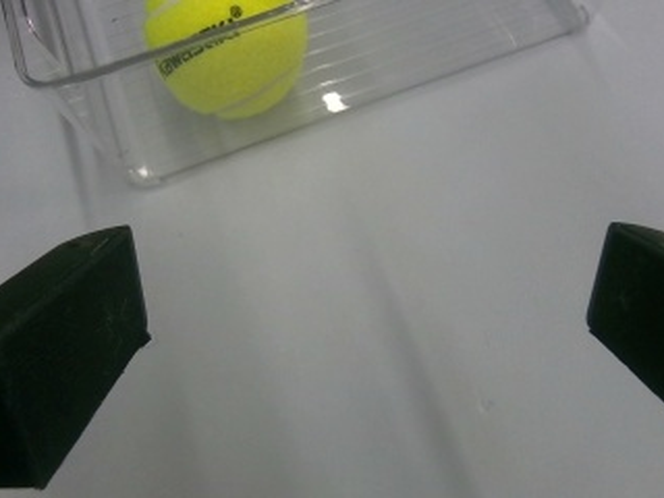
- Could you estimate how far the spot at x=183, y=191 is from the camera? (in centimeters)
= 21.4
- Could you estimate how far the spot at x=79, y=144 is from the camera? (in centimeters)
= 22.4
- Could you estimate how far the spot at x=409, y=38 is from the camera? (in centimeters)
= 23.9
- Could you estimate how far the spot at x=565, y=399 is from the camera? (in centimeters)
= 18.1
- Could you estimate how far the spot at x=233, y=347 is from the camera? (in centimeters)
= 19.1
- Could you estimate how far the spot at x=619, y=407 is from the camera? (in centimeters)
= 17.9
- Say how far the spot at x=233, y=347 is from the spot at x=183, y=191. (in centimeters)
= 7.8
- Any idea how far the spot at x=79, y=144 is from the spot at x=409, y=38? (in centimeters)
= 17.8
